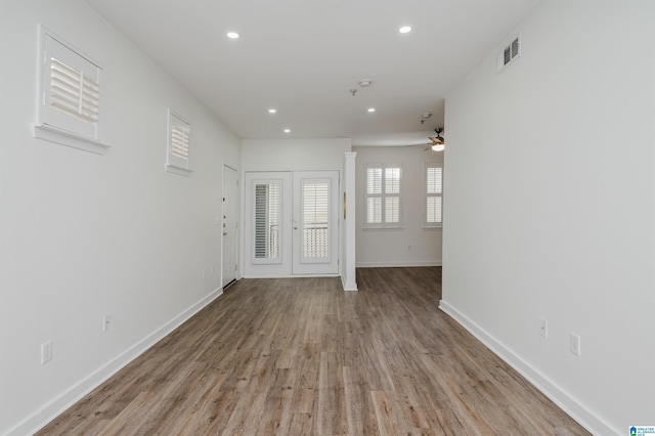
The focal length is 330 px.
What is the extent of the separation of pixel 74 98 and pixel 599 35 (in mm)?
3193

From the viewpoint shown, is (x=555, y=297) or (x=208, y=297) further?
(x=208, y=297)

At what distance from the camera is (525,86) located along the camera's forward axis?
255 cm

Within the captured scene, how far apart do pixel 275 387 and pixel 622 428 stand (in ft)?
6.55

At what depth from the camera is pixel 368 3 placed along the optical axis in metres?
2.33

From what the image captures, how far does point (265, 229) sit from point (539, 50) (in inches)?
200

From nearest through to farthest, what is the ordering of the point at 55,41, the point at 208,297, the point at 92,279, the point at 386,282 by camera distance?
the point at 55,41 < the point at 92,279 < the point at 208,297 < the point at 386,282

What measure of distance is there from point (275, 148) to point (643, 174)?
5.56 m

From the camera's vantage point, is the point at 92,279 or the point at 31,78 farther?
the point at 92,279

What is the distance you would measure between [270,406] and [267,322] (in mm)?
1716

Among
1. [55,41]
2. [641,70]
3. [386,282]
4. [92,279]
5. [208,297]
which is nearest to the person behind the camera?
[641,70]

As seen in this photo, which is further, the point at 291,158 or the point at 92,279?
the point at 291,158

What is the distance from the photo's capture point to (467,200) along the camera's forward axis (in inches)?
141

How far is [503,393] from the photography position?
7.48 feet

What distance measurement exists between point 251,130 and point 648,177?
17.2ft

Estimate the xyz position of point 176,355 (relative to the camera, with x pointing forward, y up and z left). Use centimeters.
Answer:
(291, -120, 132)

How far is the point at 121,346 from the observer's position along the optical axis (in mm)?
2701

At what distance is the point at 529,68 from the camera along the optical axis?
2.50 metres

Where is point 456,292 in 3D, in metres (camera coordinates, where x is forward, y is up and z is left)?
(3.86, -0.86, -1.50)

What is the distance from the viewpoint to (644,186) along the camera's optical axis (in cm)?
160

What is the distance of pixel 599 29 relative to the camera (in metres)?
1.87

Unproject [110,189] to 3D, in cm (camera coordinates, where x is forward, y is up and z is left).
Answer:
(257, 22, 167)

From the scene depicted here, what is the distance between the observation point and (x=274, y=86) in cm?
379
